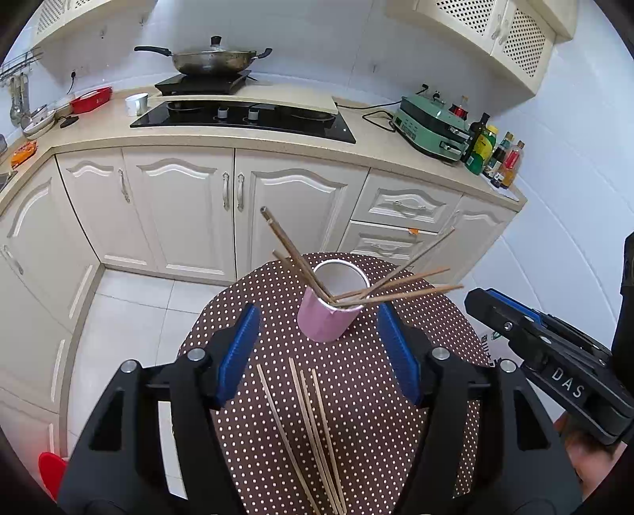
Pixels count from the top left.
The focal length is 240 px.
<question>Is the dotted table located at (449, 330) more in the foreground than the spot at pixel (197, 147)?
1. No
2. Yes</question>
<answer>2</answer>
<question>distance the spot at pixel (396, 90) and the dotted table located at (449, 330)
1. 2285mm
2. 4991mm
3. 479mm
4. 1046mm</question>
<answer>4</answer>
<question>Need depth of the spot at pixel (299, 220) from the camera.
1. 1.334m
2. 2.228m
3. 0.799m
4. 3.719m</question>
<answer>3</answer>
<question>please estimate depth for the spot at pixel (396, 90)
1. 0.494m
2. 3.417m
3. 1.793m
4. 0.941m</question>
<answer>4</answer>
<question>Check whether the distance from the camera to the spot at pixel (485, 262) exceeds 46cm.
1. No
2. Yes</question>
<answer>2</answer>
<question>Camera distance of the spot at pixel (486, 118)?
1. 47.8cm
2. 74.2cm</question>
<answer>2</answer>
